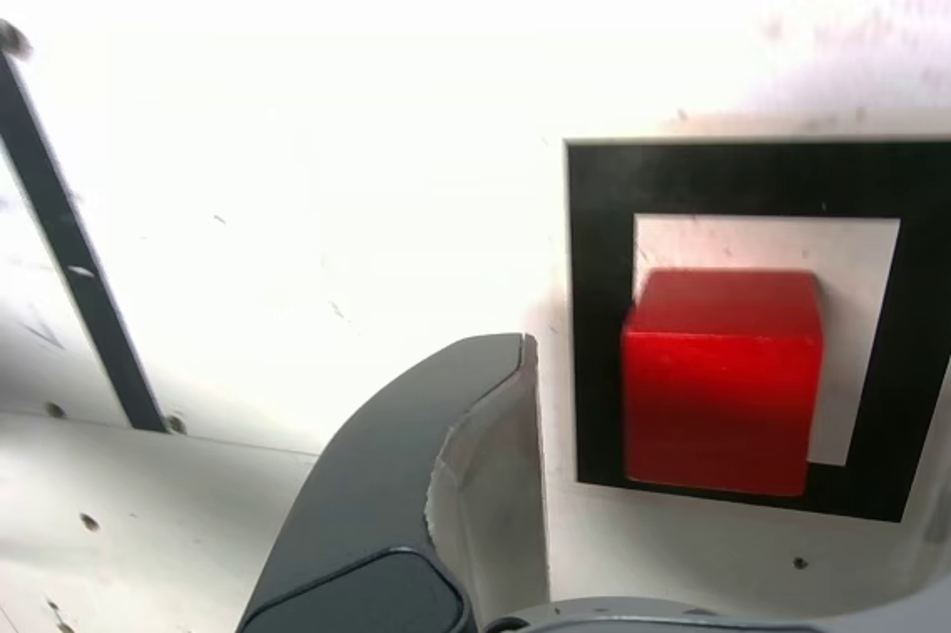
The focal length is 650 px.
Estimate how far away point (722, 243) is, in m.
0.164
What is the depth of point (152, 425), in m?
0.264
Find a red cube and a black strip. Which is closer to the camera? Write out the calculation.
Red cube: pixel (722, 343), depth ≈ 13.5 cm
Black strip: pixel (35, 166), depth ≈ 21.3 cm
Comparison: 13.5 < 21.3
Answer: red cube
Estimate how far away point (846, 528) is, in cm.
19.6
